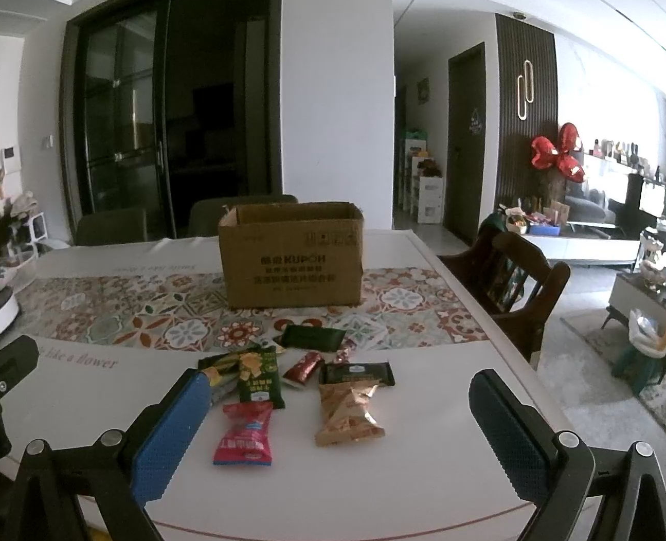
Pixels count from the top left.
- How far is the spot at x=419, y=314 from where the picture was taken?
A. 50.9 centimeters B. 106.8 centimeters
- A
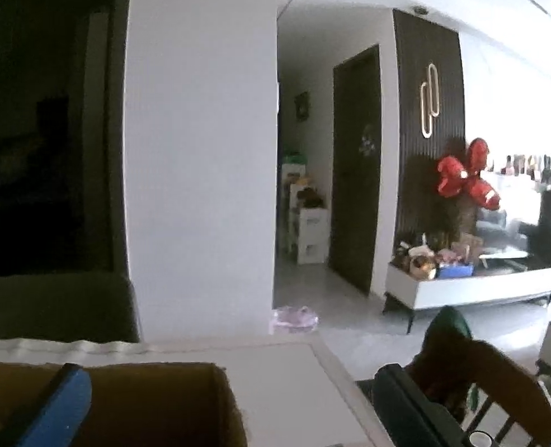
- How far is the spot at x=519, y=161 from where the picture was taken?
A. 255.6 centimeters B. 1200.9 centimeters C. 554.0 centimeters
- A
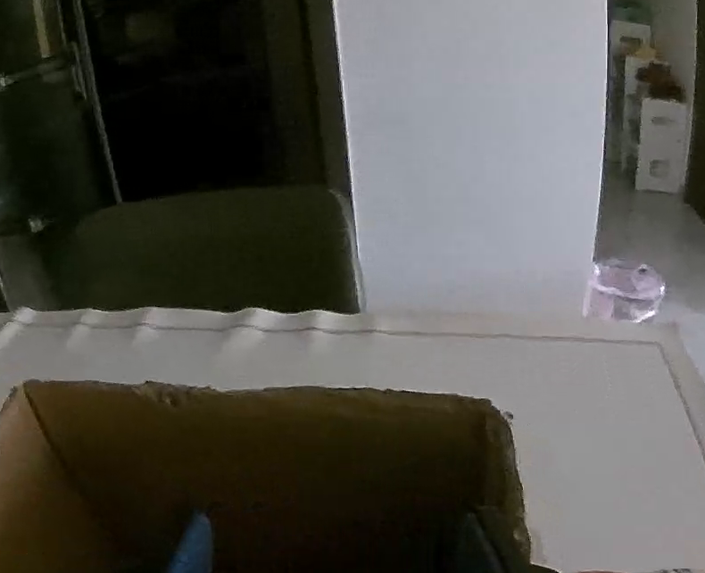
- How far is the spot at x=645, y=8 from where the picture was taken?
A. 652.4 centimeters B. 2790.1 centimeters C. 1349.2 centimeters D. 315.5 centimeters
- D
